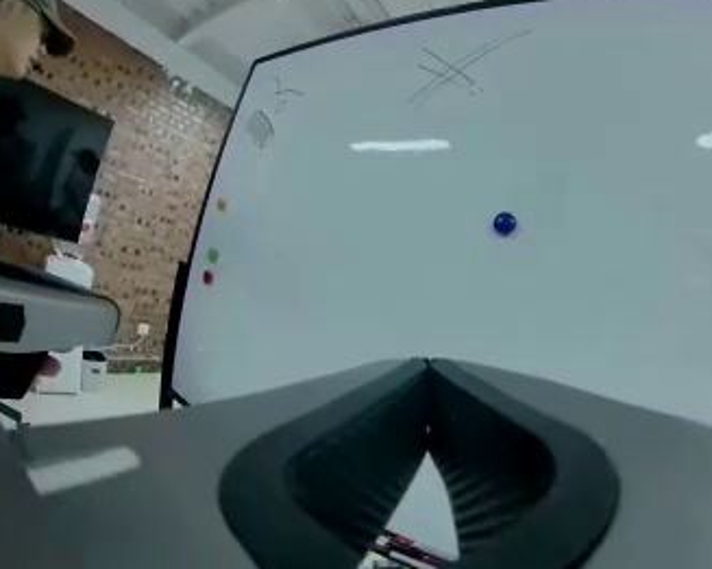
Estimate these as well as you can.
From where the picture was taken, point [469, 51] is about 43.2 centimetres away.
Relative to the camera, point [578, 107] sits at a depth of 33.2 centimetres.
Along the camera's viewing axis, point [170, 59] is 225.4 centimetres out.
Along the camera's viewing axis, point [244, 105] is 78.1 centimetres out.
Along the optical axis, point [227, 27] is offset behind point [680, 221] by 176.2 centimetres.
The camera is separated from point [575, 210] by 33.9 centimetres.
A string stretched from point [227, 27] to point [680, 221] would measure 292.4 centimetres.
